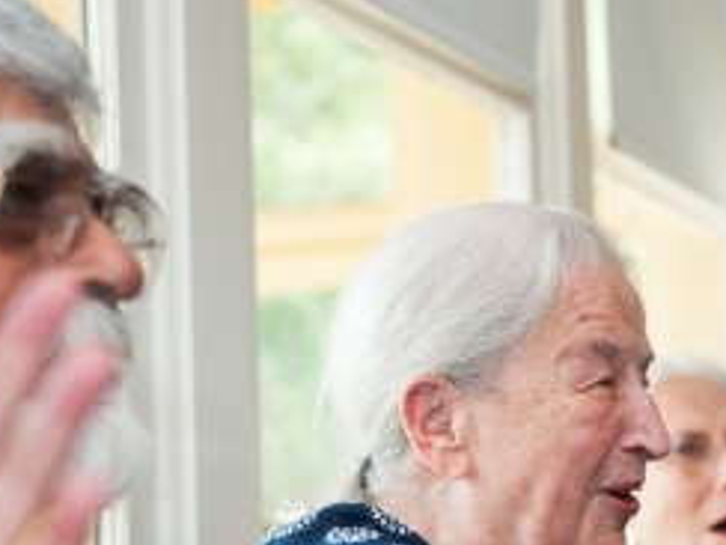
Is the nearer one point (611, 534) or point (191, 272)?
point (611, 534)

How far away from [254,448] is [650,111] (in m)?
1.31

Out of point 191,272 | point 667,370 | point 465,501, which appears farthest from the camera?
point 667,370

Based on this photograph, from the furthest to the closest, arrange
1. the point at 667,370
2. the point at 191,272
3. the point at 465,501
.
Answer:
the point at 667,370, the point at 191,272, the point at 465,501

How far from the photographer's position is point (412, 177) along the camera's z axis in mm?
2946

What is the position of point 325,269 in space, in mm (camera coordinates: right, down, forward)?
(-47, -4, 2902)

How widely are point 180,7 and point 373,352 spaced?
54 cm

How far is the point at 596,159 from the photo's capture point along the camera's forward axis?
3.34 m

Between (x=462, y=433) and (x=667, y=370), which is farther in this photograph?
(x=667, y=370)

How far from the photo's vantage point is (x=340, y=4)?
251 centimetres

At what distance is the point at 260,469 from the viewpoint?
2233 mm

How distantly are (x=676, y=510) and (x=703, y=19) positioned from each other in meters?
1.32

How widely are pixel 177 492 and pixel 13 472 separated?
1.38 metres

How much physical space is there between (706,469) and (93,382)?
71.1 inches

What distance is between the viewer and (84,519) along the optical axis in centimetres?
76

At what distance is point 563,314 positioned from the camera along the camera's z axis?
66.9 inches

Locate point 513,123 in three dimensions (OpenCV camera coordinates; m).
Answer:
(0.20, -0.20, 3.02)

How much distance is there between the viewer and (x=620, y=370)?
1.70 meters

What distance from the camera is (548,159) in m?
3.04

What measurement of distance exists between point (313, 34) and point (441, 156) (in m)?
0.41

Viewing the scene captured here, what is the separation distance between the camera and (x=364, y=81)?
8.99ft

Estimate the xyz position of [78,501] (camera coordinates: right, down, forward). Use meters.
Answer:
(-0.09, 0.08, 0.76)
